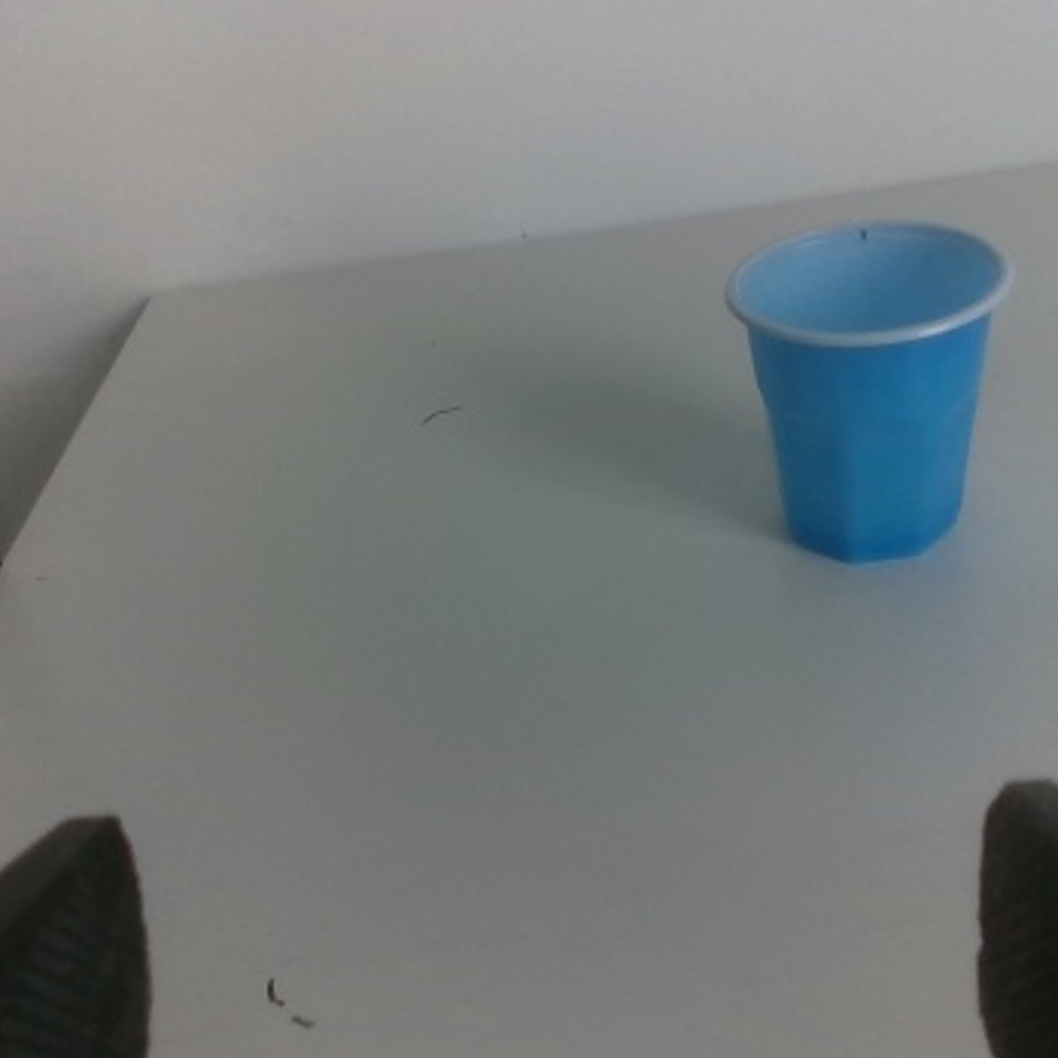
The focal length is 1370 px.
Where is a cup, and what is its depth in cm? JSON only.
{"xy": [864, 302], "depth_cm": 39.3}
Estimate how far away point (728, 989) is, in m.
0.278
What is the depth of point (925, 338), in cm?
33.6
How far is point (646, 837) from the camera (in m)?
0.316
